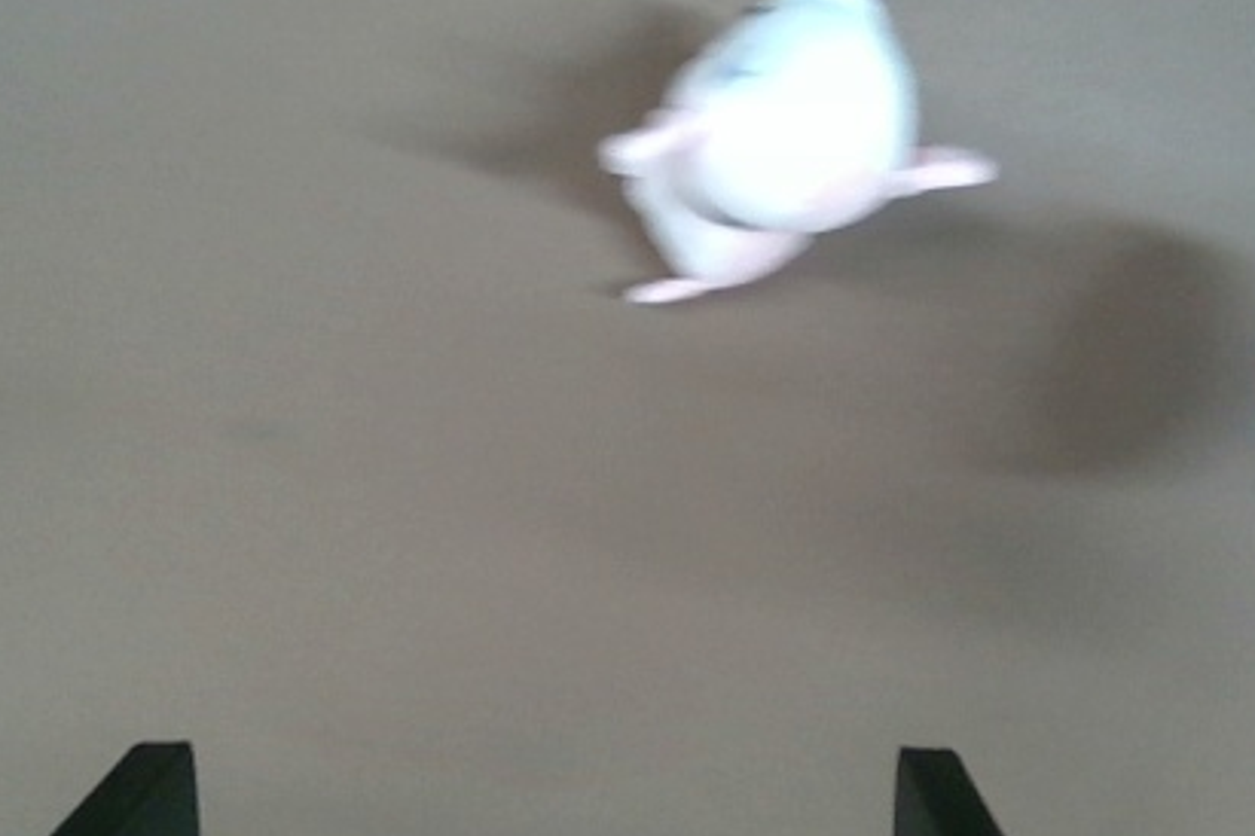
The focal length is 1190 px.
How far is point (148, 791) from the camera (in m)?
0.14
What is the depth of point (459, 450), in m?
0.66
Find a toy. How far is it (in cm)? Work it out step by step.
Location: (777, 141)
Edge pixels: (727, 32), (813, 237)
Size in the image = sqrt((813 - 727)**2 + (237 - 32)**2) = 222 px
True size ~ 9.7 cm
Distance = focal length * true size / size in the image = 1190 * 9.7 / 222 = 52.0 cm
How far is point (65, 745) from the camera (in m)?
0.67
